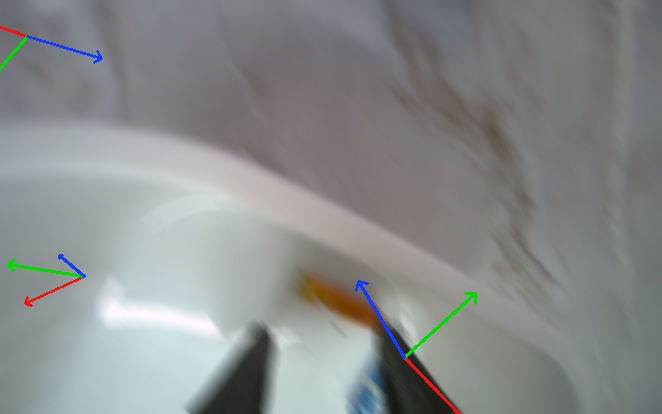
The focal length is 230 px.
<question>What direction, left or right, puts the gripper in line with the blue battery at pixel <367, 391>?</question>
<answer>Easy: right.</answer>
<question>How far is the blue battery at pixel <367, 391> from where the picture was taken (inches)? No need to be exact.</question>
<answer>Roughly 5 in from the viewpoint.</answer>
